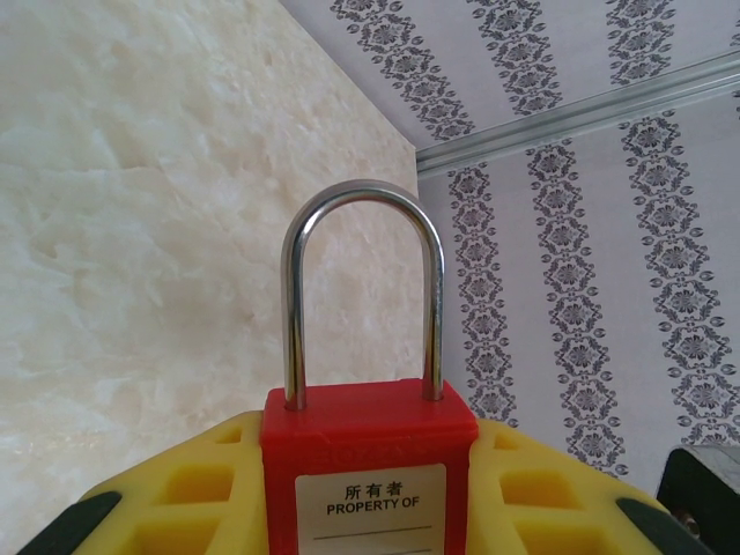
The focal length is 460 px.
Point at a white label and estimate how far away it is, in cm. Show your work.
Location: (386, 511)
Edge pixels: (297, 509), (444, 509)
Size in the image = 444 − 297 = 147 px
Actual size ≈ 2.7 cm
Depth = focal length × actual size ÷ size in the image = 460 × 2.7 ÷ 147 = 8.4 cm
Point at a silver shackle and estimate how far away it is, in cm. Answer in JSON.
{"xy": [361, 190], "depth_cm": 7.8}
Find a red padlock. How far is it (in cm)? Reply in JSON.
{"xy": [365, 463], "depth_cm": 7.8}
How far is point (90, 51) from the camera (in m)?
0.280
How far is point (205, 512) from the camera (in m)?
0.062
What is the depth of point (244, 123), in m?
0.398
